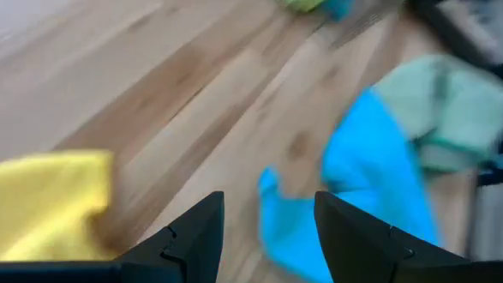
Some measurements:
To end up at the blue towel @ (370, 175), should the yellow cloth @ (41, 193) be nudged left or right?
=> right
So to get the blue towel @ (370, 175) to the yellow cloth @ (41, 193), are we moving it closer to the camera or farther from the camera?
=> closer
